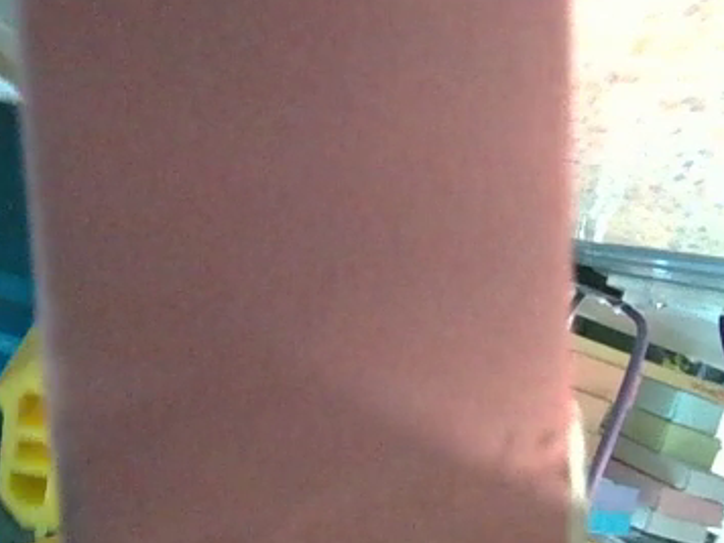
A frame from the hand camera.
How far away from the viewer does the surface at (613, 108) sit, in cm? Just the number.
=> 16.8
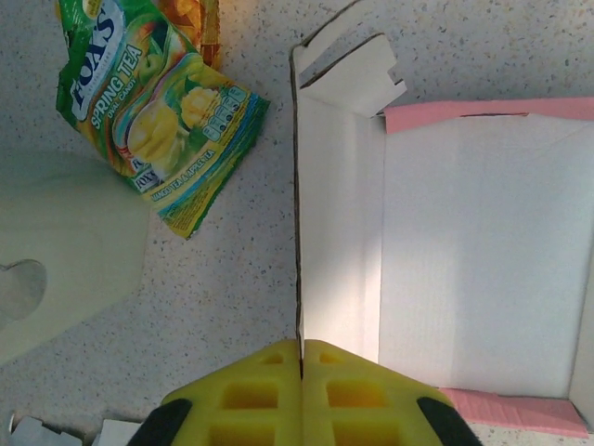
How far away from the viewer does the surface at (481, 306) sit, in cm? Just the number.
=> 24.8
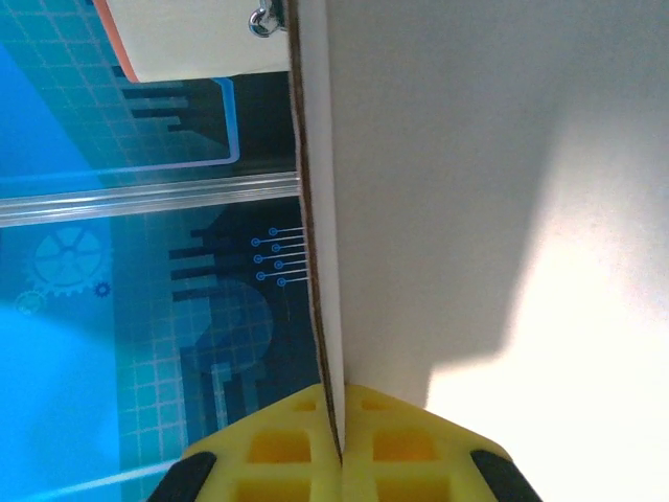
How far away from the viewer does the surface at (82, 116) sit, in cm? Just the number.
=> 61.1
